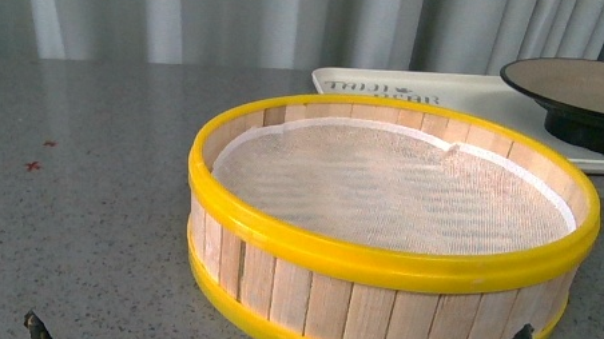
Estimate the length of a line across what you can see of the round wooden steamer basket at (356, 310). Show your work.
Physical size ≈ 18.1 cm
Opposite edges: (191, 208), (575, 271)
Size in the image = sqrt((575 - 191)^2 + (271 - 208)^2) = 389 px
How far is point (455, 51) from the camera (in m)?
0.702
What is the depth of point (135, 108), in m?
0.563
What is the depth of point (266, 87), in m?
0.666
